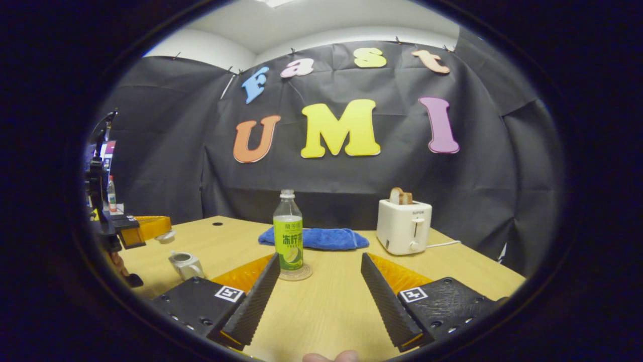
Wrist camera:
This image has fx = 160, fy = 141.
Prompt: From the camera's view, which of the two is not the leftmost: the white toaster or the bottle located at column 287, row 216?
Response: the white toaster

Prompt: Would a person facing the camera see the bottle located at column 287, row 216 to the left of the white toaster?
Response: no

